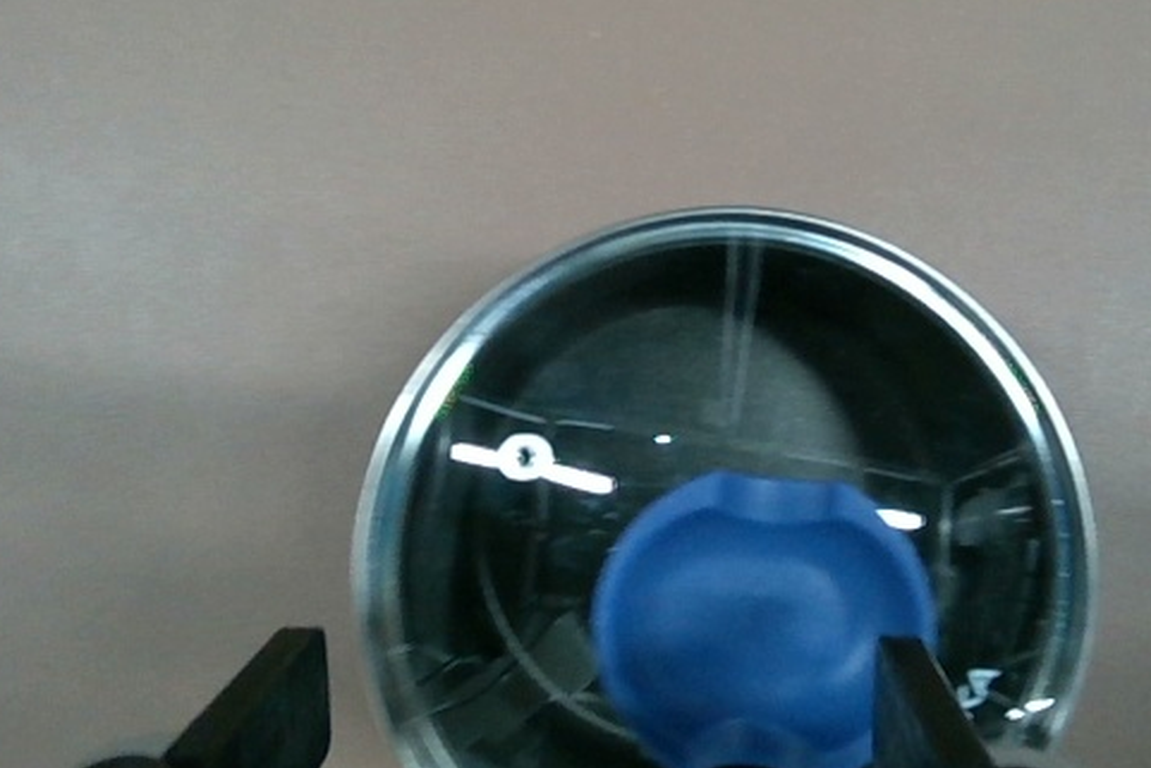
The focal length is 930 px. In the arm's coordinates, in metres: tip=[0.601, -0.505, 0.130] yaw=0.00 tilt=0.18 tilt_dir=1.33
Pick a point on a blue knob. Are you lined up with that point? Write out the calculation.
Blue knob: pixel (762, 618)
Going straight down, the gripper lands at: (602, 688)
Gap right in the image ≈ 0.028 m
Gap up in the image ≈ 0.012 m
Image right, in the arm's axes = (cos(yaw), sin(yaw)) = (cos(0.00), sin(0.00)) = (1.000, 0.000)
Image up, in the arm's axes = (-sin(yaw), cos(yaw)) = (0.000, 1.000)
Move = gap right * image right + gap up * image up = 0.028 * (1.000, 0.000) + 0.012 * (0.000, 1.000) = (0.028, 0.012) m
Target = tip + move = (0.601, -0.505) + (0.028, 0.012) = (0.629, -0.493) m
Distance to move = sqrt(0.028^2 + 0.012^2) = 0.030 m
Lined up (within 0.02 m)? 0.030 >= 0.02, so no
